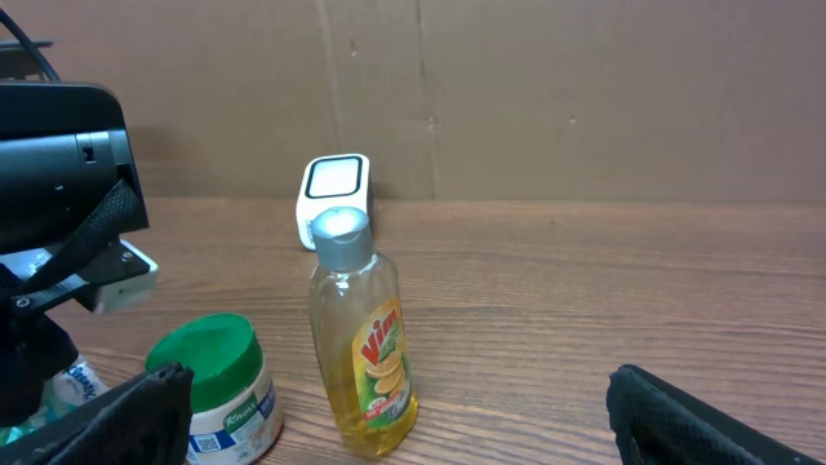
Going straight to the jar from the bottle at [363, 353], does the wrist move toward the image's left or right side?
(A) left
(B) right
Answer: (A)
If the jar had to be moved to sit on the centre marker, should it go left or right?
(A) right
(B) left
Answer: (A)
